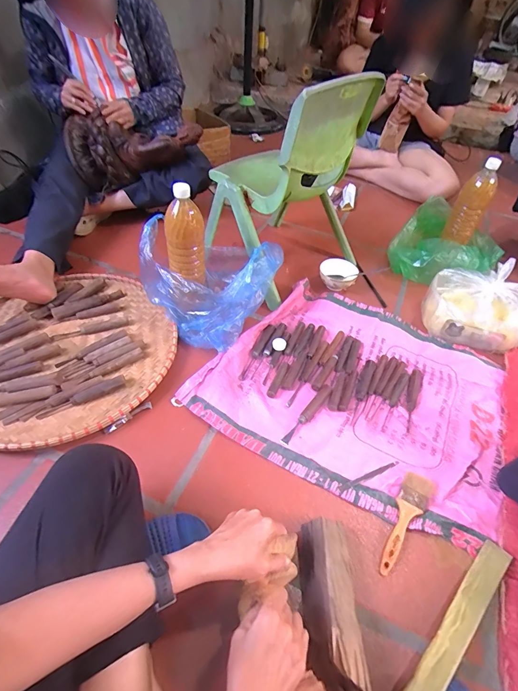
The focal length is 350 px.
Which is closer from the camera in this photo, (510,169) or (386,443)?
(386,443)

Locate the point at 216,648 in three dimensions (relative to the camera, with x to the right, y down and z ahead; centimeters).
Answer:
(-5.6, 40.2, 47.2)

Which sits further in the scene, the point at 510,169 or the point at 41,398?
the point at 510,169

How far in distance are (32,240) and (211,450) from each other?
75.3 centimetres

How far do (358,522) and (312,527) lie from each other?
0.337 feet

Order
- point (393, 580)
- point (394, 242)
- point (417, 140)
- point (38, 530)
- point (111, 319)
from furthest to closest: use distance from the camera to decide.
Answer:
1. point (417, 140)
2. point (394, 242)
3. point (111, 319)
4. point (393, 580)
5. point (38, 530)

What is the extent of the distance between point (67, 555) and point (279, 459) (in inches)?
14.35

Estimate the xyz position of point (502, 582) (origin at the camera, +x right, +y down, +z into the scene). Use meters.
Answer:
(0.374, 0.365, 0.548)

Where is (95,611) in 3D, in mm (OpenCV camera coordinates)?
(-163, 266, 357)

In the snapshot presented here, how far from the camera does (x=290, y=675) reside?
380 mm

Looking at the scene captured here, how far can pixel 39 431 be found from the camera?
668 mm

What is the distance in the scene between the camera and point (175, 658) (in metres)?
0.470

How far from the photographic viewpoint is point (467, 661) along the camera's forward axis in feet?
1.613

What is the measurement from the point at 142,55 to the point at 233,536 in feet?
4.505

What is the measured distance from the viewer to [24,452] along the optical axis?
0.621 meters

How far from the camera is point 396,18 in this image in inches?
54.81

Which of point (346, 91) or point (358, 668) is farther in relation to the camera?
point (346, 91)

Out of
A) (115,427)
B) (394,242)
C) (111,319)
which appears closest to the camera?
(115,427)

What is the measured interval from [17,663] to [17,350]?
2.032 ft

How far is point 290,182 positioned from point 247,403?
19.35 inches

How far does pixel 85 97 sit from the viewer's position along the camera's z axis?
1037mm

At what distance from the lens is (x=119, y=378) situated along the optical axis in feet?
2.411

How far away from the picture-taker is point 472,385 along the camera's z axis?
0.803 meters
